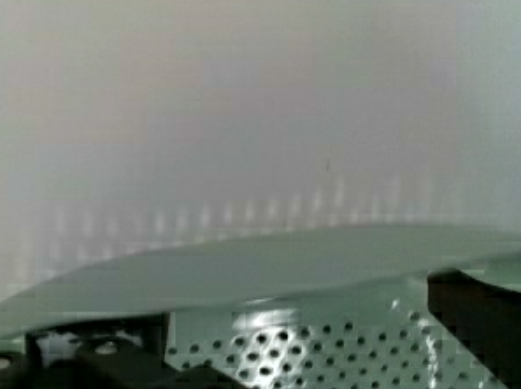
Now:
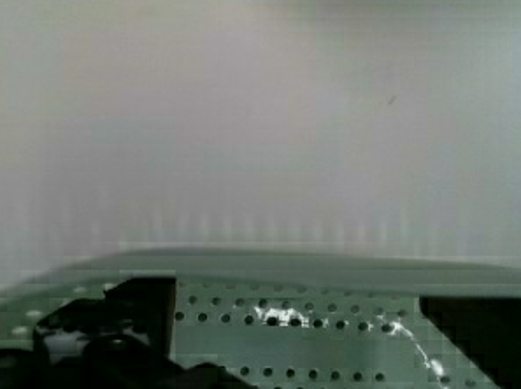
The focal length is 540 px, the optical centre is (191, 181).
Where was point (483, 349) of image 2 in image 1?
on the gripper
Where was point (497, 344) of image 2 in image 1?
on the gripper
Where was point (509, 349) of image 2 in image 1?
on the gripper
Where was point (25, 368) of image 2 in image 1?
on the gripper
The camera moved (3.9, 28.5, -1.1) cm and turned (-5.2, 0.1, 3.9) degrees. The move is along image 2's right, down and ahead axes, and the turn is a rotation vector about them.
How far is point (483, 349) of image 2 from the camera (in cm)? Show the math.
In image 1: it moves with the camera, so can't triangulate
Estimated depth: about 14.1 cm
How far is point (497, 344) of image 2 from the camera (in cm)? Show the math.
In image 1: it moves with the camera, so can't triangulate
Estimated depth: about 13.4 cm
